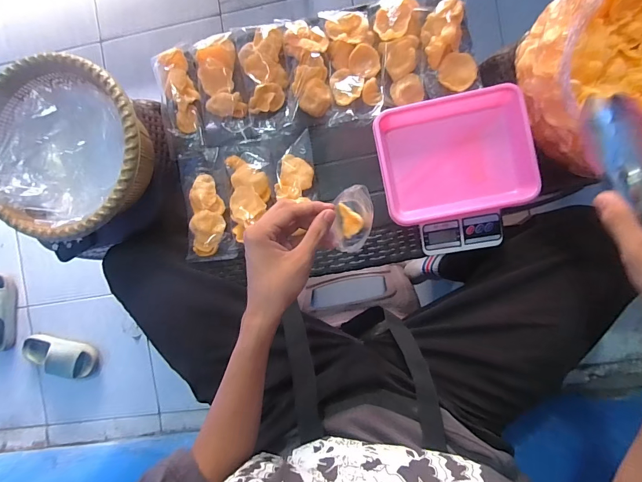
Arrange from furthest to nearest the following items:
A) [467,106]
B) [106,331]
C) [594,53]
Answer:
[106,331] > [467,106] > [594,53]

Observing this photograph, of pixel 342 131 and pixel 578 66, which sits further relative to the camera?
pixel 342 131

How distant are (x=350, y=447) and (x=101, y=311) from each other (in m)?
1.06

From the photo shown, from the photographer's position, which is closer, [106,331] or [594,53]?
[594,53]

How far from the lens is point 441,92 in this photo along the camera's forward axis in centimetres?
60.4

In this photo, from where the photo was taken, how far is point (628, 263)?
0.30 meters

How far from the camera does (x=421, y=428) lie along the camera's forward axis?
1.428ft

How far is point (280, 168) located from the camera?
2.023ft

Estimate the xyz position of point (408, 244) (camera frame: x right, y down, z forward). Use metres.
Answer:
(0.153, 0.007, 0.617)

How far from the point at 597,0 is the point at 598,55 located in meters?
0.06

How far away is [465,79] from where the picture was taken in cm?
58.9

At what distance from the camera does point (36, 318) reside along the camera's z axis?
1.21m

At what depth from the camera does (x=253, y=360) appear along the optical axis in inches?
14.53

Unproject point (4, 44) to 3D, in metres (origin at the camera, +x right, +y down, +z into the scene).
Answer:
(-1.086, -0.675, 1.213)

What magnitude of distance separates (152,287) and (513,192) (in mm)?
636

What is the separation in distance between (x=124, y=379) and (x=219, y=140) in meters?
0.97

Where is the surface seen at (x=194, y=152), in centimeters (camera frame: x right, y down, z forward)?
(-22.3, -15.8, 62.6)

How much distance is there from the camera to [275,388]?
1.640ft

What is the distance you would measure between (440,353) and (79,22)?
1490mm

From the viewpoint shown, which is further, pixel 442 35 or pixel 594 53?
pixel 442 35

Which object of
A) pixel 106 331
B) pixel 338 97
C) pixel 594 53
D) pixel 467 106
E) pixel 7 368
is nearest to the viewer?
pixel 594 53

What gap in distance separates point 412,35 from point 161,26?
93.3 cm

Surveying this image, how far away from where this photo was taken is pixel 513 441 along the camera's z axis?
2.726ft
